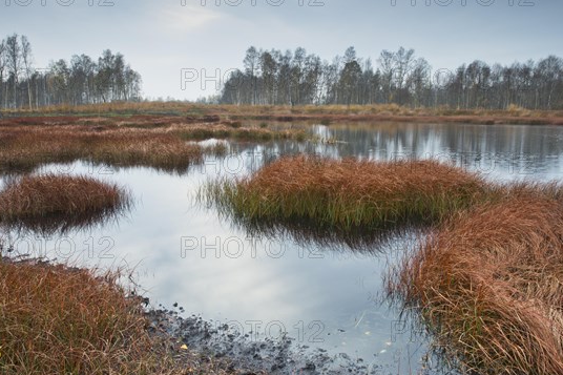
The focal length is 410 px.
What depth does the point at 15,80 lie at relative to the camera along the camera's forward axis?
2900 inches

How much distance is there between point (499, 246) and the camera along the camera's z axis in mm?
6496

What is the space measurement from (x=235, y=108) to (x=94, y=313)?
6938 cm

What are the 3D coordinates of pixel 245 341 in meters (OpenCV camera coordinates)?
(-0.44, 1.87, 5.00)

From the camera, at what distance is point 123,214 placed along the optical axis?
11.4 meters

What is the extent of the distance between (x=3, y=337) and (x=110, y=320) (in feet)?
3.18

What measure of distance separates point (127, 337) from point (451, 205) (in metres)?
8.29

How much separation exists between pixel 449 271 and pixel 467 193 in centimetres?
573

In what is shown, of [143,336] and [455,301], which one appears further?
[455,301]

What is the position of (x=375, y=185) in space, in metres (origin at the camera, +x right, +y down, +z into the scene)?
(2.31, -0.05, 10.17)

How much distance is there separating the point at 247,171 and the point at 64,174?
19.2ft

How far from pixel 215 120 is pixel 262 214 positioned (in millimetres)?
37981

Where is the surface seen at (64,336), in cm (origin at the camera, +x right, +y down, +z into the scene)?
(-210, 144, 400)

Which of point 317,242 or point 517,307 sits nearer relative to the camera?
point 517,307

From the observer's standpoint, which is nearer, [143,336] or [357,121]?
[143,336]

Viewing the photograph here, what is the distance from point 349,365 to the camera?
4475 mm

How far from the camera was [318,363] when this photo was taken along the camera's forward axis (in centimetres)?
450

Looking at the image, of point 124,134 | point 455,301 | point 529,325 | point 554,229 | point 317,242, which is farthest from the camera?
point 124,134

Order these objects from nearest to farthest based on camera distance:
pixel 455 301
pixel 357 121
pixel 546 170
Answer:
pixel 455 301
pixel 546 170
pixel 357 121

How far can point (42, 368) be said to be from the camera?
3524 mm

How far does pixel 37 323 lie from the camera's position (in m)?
4.01

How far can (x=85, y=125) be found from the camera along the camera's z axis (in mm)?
33987

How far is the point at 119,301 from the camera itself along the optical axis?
4.92 metres
